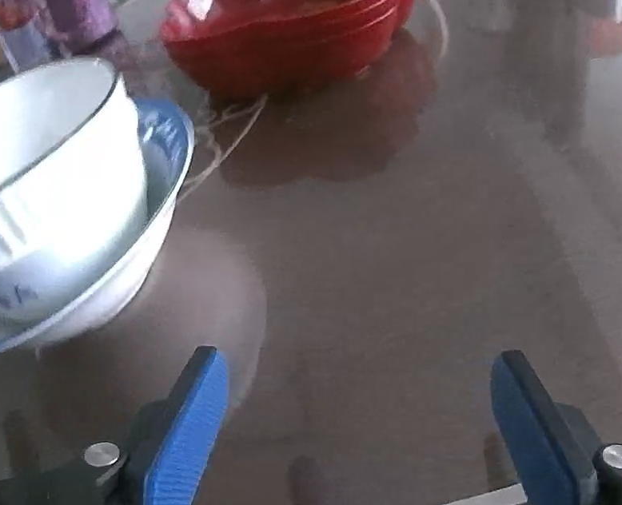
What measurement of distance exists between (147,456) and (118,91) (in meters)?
0.135

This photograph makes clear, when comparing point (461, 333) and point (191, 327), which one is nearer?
point (461, 333)

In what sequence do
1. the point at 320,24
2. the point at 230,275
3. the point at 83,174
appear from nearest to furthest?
the point at 83,174 → the point at 230,275 → the point at 320,24

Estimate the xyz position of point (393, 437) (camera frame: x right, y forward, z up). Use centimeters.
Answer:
(2.5, 14.4, -5.7)

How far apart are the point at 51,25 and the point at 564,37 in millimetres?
510

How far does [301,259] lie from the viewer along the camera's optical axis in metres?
0.202

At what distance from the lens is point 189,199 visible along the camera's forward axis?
24.8 centimetres

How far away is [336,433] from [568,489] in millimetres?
92

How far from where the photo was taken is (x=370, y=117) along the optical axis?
0.258 metres

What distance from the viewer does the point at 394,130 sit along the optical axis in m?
0.245

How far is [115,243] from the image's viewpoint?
6.92 inches

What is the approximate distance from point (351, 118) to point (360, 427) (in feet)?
0.561

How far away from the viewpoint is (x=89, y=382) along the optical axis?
0.612ft

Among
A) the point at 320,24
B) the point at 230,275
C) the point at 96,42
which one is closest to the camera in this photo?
the point at 230,275

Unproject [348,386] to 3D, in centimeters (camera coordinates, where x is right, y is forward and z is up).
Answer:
(1.2, 16.0, -4.5)

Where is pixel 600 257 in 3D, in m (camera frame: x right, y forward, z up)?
(0.109, 0.163, -0.003)

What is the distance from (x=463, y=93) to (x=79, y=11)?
1.413 feet

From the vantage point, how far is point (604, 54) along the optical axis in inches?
9.84

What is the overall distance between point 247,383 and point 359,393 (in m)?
0.040

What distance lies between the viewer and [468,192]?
0.667 ft

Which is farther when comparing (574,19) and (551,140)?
(574,19)

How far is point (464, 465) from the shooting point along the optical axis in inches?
5.17
